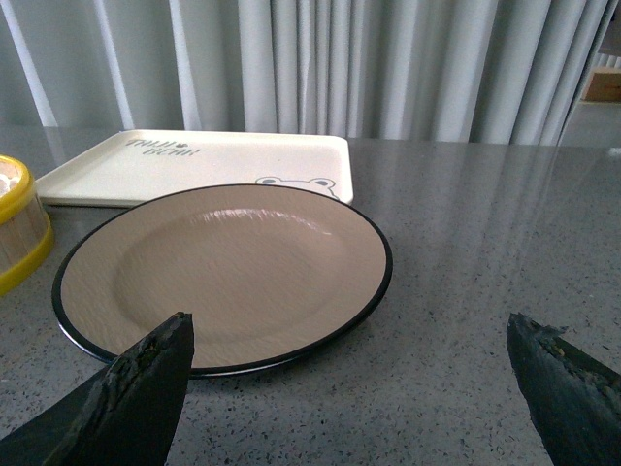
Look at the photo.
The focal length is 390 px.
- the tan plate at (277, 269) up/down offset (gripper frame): 4 inches down.
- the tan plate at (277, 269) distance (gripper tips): 8 inches.
